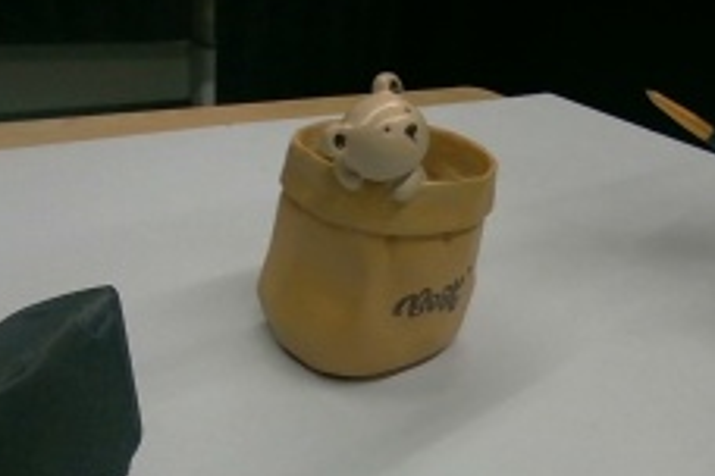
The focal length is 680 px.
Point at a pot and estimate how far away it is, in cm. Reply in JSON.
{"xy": [374, 258], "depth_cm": 23.0}
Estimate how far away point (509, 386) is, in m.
0.27
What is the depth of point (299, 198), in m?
0.23
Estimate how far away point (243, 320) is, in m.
0.28
